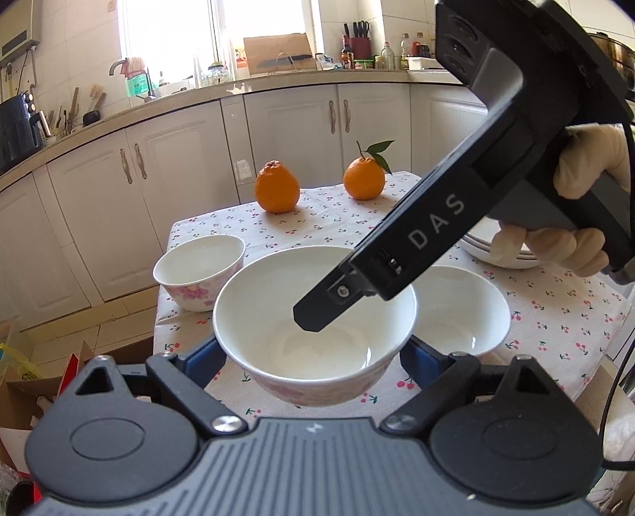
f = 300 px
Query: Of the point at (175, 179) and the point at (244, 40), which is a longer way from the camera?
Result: The point at (244, 40).
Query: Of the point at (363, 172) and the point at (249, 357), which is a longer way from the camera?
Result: The point at (363, 172).
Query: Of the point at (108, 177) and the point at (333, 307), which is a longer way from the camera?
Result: The point at (108, 177).
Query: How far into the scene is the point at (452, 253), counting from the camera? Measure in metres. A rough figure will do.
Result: 0.38 m.
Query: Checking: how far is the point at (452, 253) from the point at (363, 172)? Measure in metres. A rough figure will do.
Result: 0.23 m.
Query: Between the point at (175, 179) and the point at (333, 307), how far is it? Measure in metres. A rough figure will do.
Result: 1.10 m.
